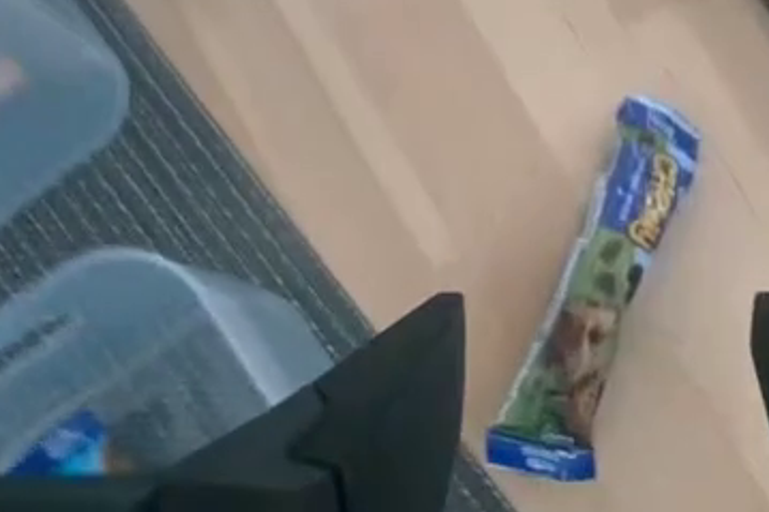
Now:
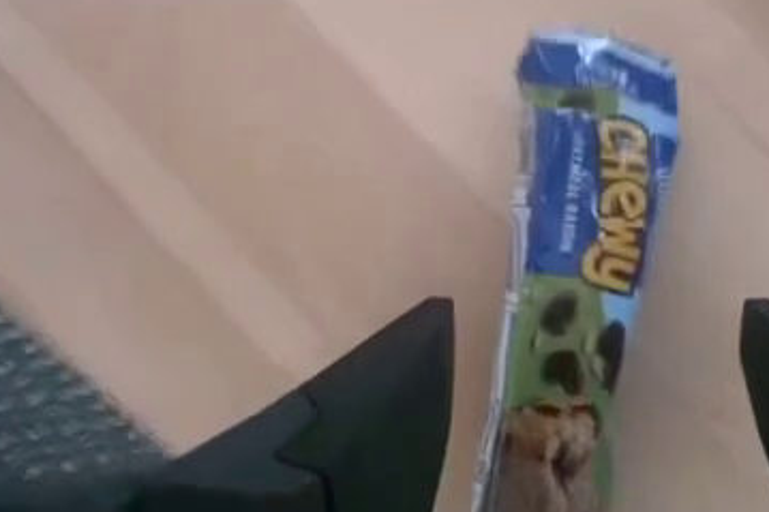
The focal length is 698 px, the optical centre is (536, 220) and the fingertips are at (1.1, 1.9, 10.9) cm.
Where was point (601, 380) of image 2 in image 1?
[624, 295]
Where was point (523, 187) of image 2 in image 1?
[604, 179]
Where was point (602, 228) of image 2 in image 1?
[644, 212]
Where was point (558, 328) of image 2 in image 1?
[607, 260]
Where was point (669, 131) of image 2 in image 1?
[689, 168]
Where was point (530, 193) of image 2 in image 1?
[608, 183]
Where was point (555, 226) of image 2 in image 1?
[619, 204]
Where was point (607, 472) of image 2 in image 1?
[614, 349]
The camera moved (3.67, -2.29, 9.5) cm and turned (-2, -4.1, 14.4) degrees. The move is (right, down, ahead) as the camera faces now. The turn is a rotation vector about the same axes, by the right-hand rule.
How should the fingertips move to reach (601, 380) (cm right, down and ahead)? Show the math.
In image 1: (624, 295)
Lens distortion: small
Without the rotation = (624, 295) rotated by (2, 4.1, -14.4) degrees = (688, 241)
Parallax in y = 241 − 380 = -139 px
Pixels from centre = 241 − 220 = 21 px
Depth = (focal length × move down − pixels from centre × move ahead) ÷ parallax = (698 × (-2.29) − 21 × 9.5) ÷ (-139) = (-1598.42 − 199.5) ÷ (-139) = -1797.92 ÷ (-139) = 12.9 cm
Right of the camera = (x − centre x) × depth ÷ focal length = (601 − 536) × 12.9 ÷ 698 = 1.2 cm
Down from the camera = (y − centre y) × depth ÷ focal length = (380 − 220) × 12.9 ÷ 698 = 3.0 cm
Offset = (right, down, depth) − fingertips = (1.2, 3.0, 12.9) − (1.1, 1.9, 10.9) = (0.1, 1.1, 2.0) cm
Would closing now pinch that exact spot? maybe
